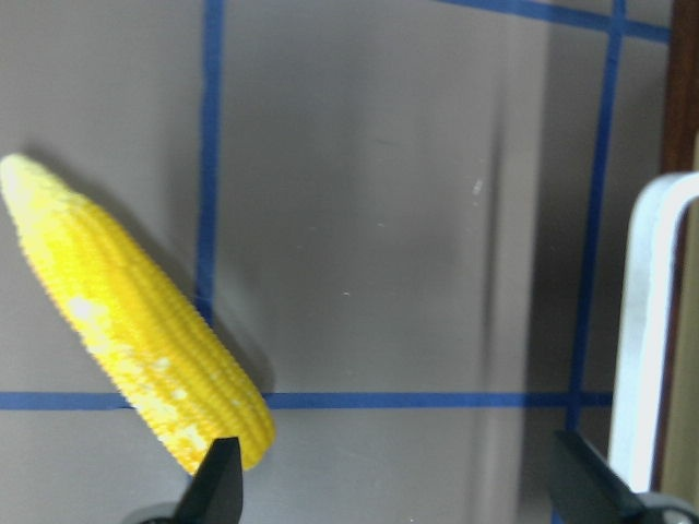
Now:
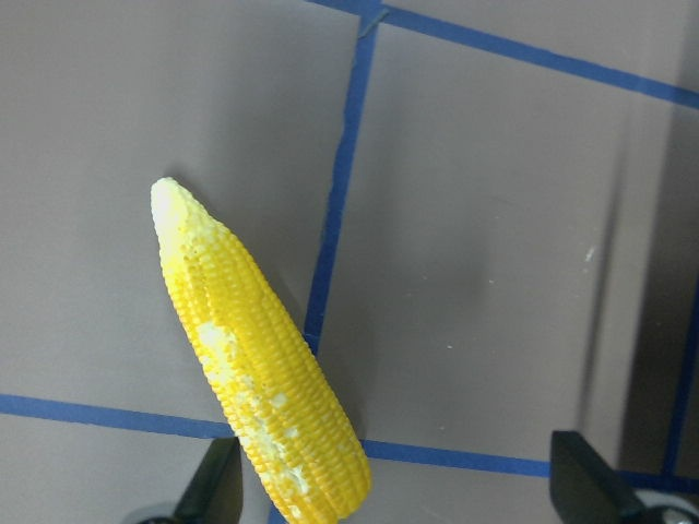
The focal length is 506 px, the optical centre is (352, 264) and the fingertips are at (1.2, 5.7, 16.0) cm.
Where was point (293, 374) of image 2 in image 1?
[174, 337]
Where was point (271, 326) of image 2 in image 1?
[144, 293]
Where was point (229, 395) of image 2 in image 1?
[112, 365]
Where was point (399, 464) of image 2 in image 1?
[311, 411]
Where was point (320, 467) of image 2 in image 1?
[214, 423]
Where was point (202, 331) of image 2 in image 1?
[73, 305]
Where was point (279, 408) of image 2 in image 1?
[162, 372]
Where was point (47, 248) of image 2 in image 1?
out of view
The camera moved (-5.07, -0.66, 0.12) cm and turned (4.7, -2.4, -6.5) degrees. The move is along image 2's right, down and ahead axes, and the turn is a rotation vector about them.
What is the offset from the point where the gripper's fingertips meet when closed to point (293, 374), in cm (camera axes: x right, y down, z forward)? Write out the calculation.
Match in image 1: (174, 337)
Lens distortion: small
Without the rotation = (174, 337) rotated by (-4.7, 2.4, 6.5) degrees = (186, 359)
Disparity in x = 186 − 293 = -107 px
Pixels from centre = 186 − 352 = -166 px
Depth = (focal length × move right − pixels from centre × move ahead) ÷ disparity = (506 × (-5.07) − (-166) × 0.12) ÷ (-107) = (-2565.42 − (-19.92)) ÷ (-107) = -2545.5 ÷ (-107) = 23.8 cm
Right of the camera = (x − centre x) × depth ÷ focal length = (293 − 352) × 23.8 ÷ 506 = -2.8 cm
Down from the camera = (y − centre y) × depth ÷ focal length = (374 − 264) × 23.8 ÷ 506 = 5.2 cm
From the fingertips = (right, down, depth) − fingertips = (-2.8, 5.2, 23.8) − (1.2, 5.7, 16.0) = (-4.0, -0.5, 7.8) cm
Between the fingers? no
